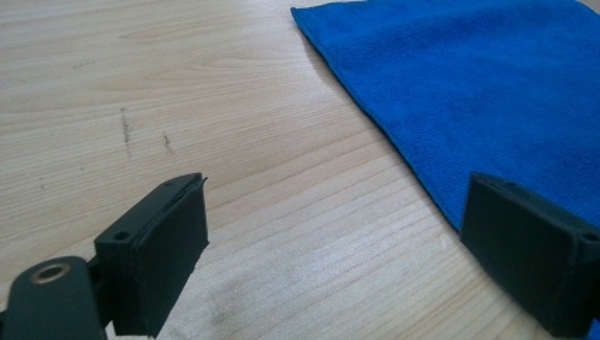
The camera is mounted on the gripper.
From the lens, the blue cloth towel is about 22 cm away.
